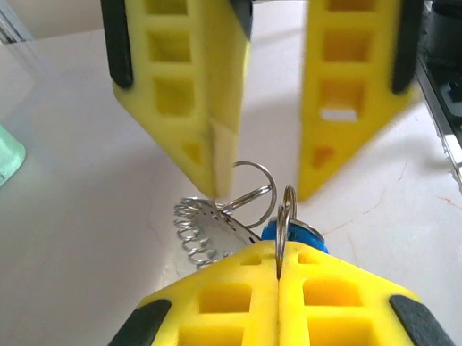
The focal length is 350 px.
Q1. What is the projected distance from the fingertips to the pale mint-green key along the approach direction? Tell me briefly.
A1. About 0.260 meters along the axis.

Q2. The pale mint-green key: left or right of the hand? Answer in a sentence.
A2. The answer is left.

